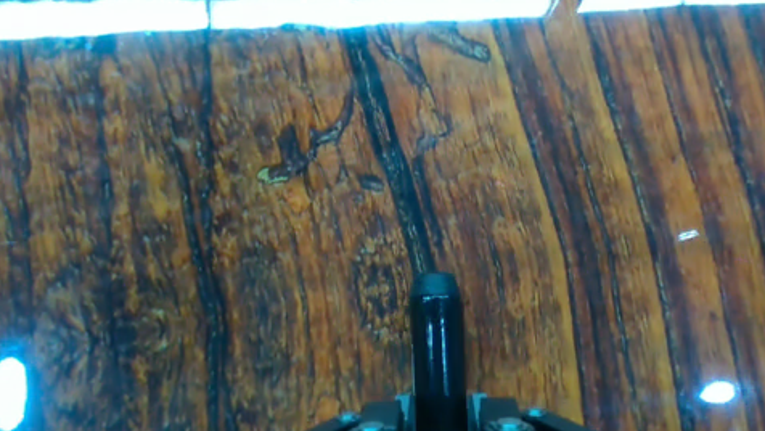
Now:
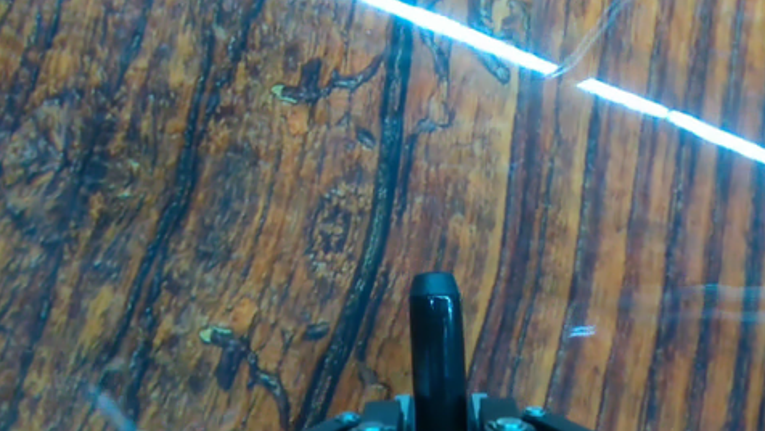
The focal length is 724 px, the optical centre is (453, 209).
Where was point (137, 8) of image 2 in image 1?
[94, 157]
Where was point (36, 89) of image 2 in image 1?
[34, 281]
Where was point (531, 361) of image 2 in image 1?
[640, 335]
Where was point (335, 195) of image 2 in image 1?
[366, 254]
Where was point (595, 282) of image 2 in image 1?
[672, 224]
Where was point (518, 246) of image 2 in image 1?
[574, 223]
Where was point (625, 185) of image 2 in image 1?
[661, 108]
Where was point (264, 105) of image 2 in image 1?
[257, 196]
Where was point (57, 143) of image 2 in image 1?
[77, 325]
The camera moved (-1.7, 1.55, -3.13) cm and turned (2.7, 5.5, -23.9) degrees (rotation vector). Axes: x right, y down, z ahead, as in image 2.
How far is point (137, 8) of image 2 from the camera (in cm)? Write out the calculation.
Match in image 1: (94, 157)
Lens distortion: small
Without the rotation = (94, 157) rotated by (-2.7, -5.5, 23.9) degrees = (56, 27)
Shift in x = 56 - 137 = -81 px
Pixels from centre = 56 - 453 = -397 px
Depth = (focal length * move right - pixels from centre * move ahead) / shift = (724 * (-1.7) - (-397) * (-3.13)) / (-81) = (-1230.8 - 1242.61) / (-81) = -2473.41 / (-81) = 30.5 cm
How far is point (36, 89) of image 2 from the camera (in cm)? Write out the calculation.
Match in image 1: (34, 281)
Lens distortion: small
Without the rotation = (34, 281) rotated by (-2.7, -5.5, 23.9) degrees = (-63, 118)
Shift in x = -63 - 36 = -99 px
Pixels from centre = -63 - 453 = -516 px
Depth = (focal length * move right - pixels from centre * move ahead) / shift = (724 * (-1.7) - (-516) * (-3.13)) / (-99) = (-1230.8 - 1615.08) / (-99) = -2845.88 / (-99) = 28.7 cm
